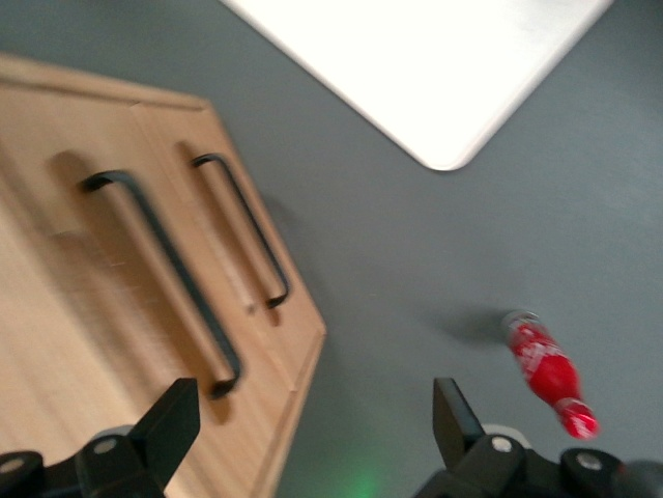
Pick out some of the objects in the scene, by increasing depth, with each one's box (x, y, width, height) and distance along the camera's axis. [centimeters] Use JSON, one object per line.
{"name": "wooden cabinet", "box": [0, 56, 324, 442], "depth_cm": 21.9}
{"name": "red soda bottle", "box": [502, 311, 98, 129], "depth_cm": 42.0}
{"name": "white board", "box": [221, 0, 390, 170], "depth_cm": 45.6}

